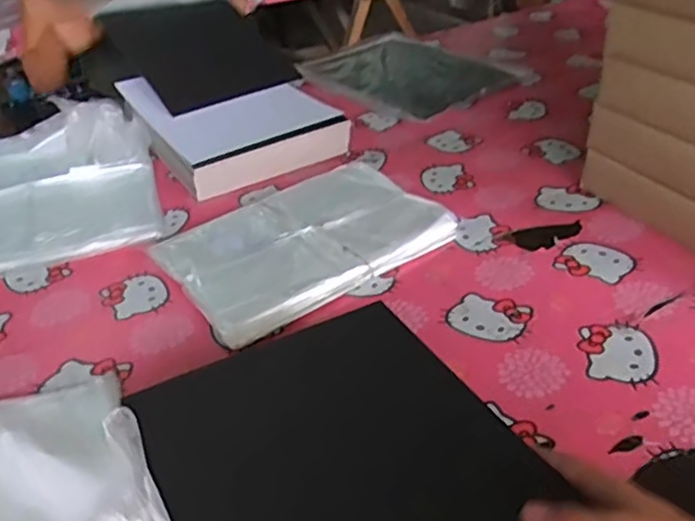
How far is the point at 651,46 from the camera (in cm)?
76.3

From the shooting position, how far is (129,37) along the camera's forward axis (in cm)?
134.6

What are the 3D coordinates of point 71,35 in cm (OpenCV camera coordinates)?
(-52.7, -43.1, 129.6)

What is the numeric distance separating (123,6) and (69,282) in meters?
0.729

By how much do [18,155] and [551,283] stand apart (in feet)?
2.911

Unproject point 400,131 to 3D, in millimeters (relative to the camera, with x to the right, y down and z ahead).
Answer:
(88, -217, 1140)

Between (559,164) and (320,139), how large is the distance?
36.3 centimetres

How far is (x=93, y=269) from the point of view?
853 millimetres

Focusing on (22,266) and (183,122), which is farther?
(183,122)

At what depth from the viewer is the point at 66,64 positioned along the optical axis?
1393mm

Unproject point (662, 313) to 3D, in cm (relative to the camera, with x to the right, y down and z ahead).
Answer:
(32.8, 5.5, 70.5)

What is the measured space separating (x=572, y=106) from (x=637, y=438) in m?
0.747

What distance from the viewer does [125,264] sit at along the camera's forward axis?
851 millimetres

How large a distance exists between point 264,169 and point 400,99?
0.315 metres

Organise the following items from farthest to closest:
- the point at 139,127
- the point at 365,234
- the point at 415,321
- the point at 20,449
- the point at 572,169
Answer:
1. the point at 139,127
2. the point at 572,169
3. the point at 365,234
4. the point at 415,321
5. the point at 20,449

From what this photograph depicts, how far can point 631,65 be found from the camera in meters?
0.799

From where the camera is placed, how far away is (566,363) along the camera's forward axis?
0.656m

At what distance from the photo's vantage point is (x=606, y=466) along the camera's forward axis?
561 millimetres

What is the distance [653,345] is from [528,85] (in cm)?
75.3

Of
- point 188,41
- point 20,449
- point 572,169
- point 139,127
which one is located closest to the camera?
point 20,449

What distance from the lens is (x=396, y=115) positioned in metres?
1.188

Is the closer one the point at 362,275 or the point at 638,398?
the point at 638,398

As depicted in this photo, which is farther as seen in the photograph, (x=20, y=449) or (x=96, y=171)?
(x=96, y=171)
